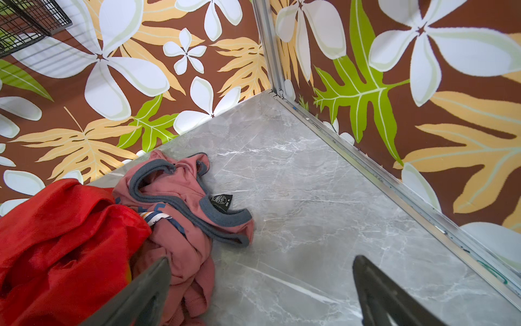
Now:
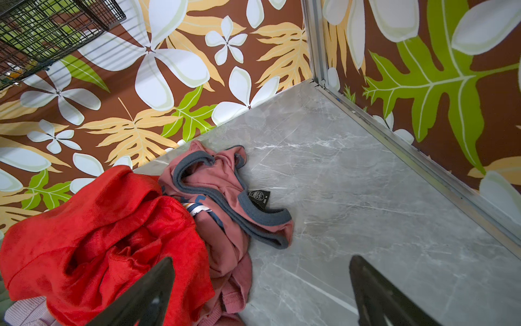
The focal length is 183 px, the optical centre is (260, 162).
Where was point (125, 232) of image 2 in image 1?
[71, 246]
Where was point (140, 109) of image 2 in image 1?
[91, 119]
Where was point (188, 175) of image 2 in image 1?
[147, 185]
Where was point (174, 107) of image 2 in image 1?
[131, 116]
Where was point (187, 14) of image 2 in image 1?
[143, 24]
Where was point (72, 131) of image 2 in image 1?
[3, 145]
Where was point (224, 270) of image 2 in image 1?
[186, 275]
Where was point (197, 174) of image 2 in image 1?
[157, 183]
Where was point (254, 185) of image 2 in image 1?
[217, 190]
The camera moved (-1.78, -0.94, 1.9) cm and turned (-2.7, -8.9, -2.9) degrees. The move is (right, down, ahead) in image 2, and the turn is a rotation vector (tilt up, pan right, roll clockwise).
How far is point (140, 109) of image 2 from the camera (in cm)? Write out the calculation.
In image 1: (91, 119)
Lens distortion: small
Corrected for the turn = (91, 119) rotated by (2.7, 8.9, 2.9) degrees = (138, 108)
Parallax in x = 138 - 140 = -2 px, too small to triangulate
Depth by eye ≈ 48.9 cm
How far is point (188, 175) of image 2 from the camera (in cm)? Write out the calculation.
In image 1: (147, 185)
Lens distortion: small
Corrected for the turn = (147, 185) rotated by (2.7, 8.9, 2.9) degrees = (183, 170)
Parallax in x = 183 - 188 = -5 px, too small to triangulate
Depth by eye ≈ 33.0 cm
